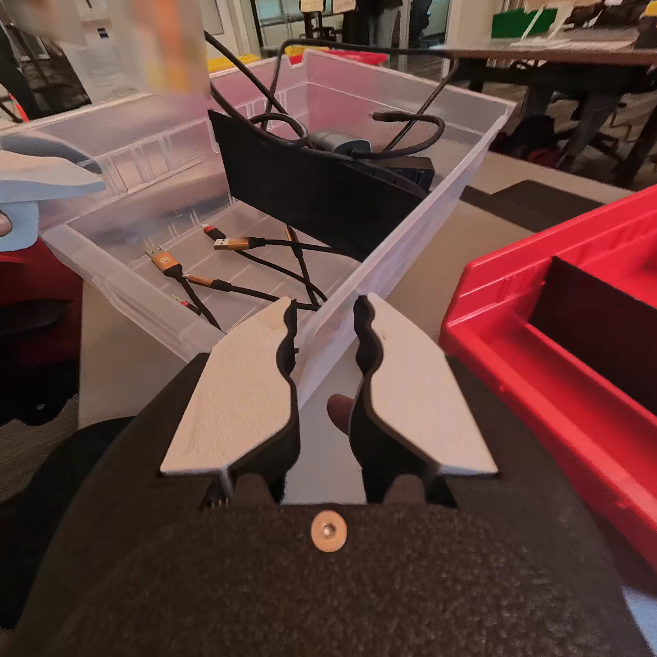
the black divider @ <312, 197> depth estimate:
216 mm.
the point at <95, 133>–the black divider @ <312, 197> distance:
147 mm.
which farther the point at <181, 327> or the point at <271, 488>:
The point at <271, 488>.
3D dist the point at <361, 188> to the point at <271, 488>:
215 mm.
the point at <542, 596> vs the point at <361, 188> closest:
The point at <542, 596>.
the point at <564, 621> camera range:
42 mm.
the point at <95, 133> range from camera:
195 mm.
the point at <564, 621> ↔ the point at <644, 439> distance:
265 mm.
